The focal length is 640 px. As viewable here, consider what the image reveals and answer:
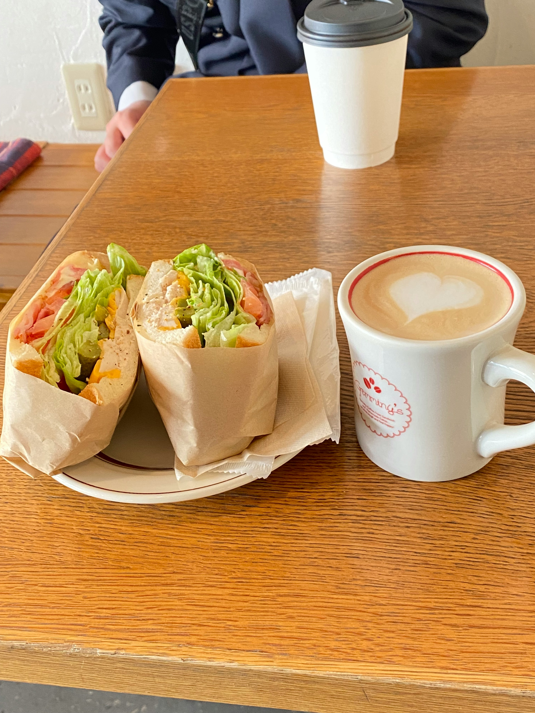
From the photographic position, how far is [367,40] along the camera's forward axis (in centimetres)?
72

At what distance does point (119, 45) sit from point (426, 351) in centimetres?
143

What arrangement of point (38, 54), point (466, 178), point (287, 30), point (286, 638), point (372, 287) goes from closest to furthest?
point (286, 638) → point (372, 287) → point (466, 178) → point (287, 30) → point (38, 54)

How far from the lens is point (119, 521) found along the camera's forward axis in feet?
1.43

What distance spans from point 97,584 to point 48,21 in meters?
2.20

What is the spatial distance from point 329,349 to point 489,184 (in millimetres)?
406

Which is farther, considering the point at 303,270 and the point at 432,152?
the point at 432,152

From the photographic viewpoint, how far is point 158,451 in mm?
462

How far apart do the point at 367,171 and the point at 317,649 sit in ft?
2.15

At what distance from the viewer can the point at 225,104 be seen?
1.07 m

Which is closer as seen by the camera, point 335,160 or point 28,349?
point 28,349

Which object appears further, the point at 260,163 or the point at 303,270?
the point at 260,163

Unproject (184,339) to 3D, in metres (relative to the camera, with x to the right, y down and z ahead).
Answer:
(-0.05, -0.01, 0.40)

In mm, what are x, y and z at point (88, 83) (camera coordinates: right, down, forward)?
(-616, -943, 2221)

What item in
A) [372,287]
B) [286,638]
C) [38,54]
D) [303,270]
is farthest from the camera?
[38,54]

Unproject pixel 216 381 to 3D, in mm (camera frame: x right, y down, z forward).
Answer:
(-32, 15, 400)

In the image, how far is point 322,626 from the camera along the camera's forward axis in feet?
1.18

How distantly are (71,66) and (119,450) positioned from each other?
2.10 metres

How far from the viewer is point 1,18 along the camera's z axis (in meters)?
2.15

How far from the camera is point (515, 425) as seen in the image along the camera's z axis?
1.37 ft

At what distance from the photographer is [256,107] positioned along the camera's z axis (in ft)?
3.42

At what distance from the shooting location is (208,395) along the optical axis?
0.40m

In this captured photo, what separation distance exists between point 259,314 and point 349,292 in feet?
0.20
